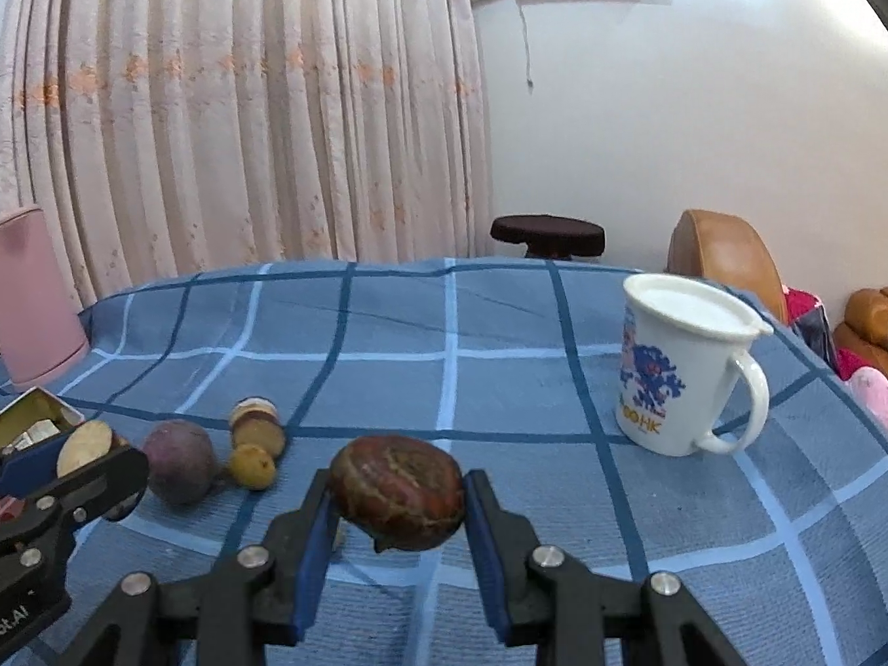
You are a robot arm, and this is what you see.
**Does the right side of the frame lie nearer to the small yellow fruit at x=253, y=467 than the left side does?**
No

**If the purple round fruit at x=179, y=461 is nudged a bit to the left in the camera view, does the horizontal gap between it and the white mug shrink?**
No

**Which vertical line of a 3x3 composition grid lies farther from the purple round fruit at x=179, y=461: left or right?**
Right

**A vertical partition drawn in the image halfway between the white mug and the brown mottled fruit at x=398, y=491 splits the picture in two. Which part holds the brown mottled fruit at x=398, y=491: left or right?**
Left

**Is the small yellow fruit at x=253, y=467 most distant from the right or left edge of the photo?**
Right

